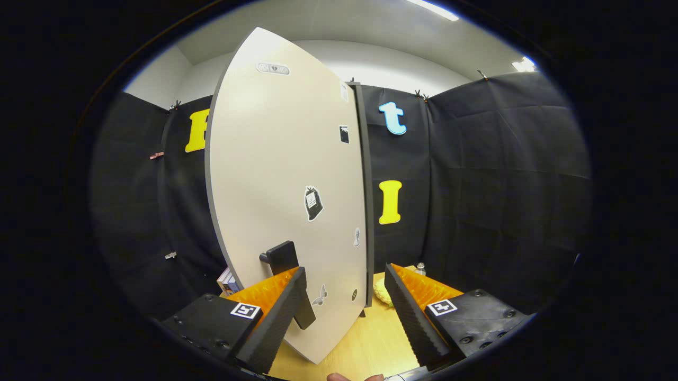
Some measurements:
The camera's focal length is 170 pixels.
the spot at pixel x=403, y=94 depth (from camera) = 44.4 inches
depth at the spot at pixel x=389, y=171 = 46.3 inches
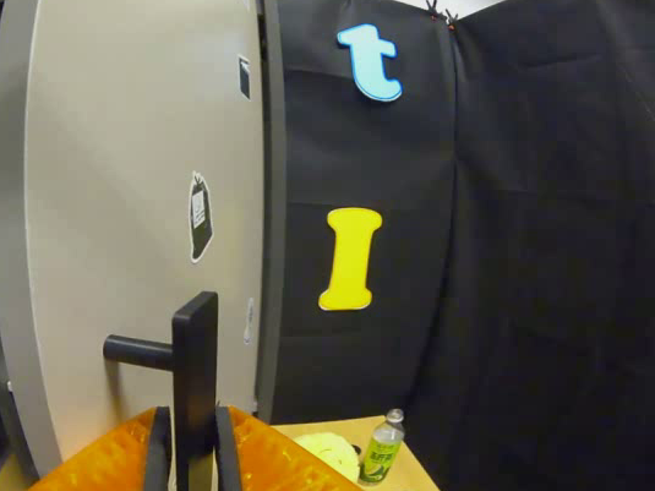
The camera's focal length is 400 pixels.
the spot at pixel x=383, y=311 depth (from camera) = 50.9 inches
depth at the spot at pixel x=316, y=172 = 44.8 inches
